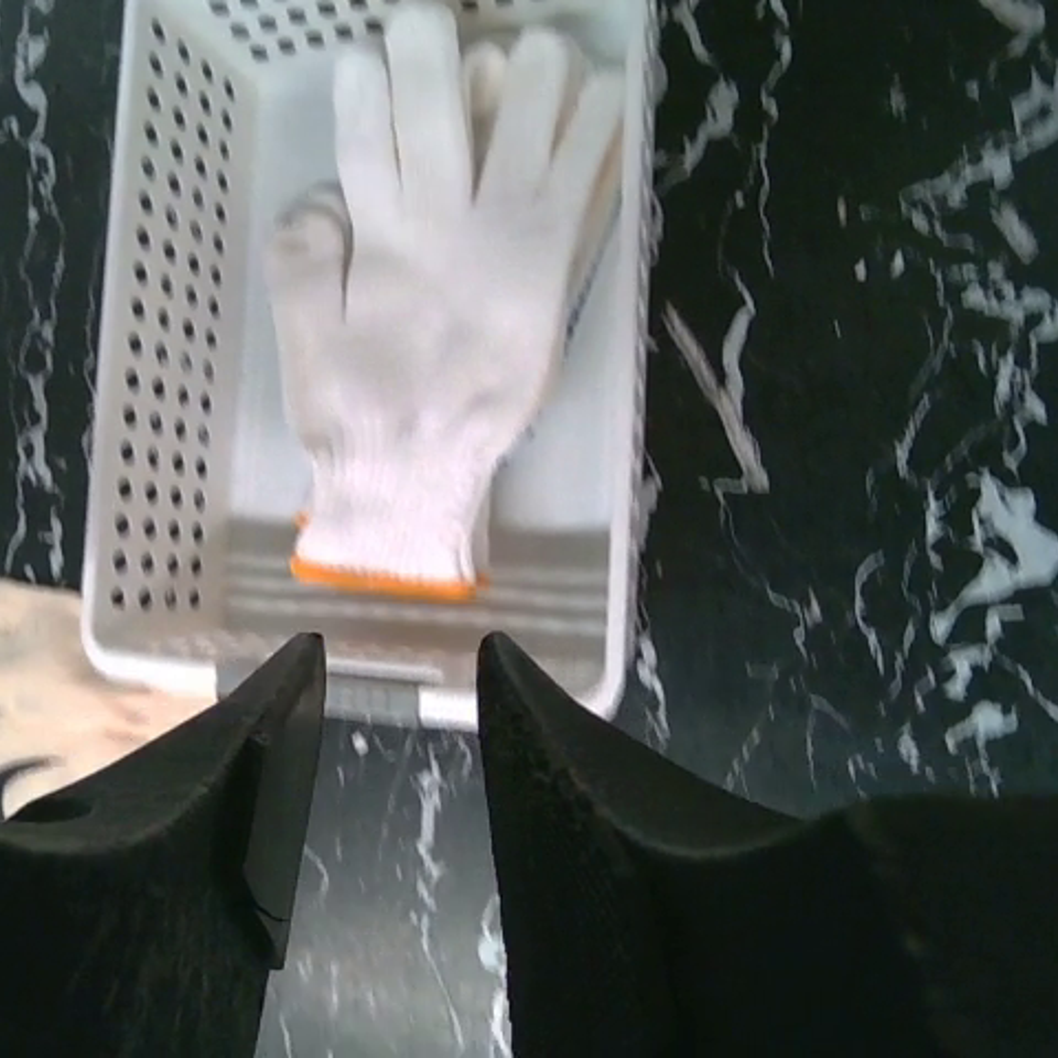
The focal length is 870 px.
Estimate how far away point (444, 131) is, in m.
0.337
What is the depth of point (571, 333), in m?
0.347
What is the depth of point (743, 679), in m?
0.321
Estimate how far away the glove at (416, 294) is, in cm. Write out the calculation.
Physical size ≈ 19.5 cm
Edges: (340, 584), (467, 103)
Size in the image = √((467 - 340)² + (584 - 103)²) = 497 px
Depth = focal length · physical size / size in the image = 870 · 19.5 / 497 = 34.1 cm
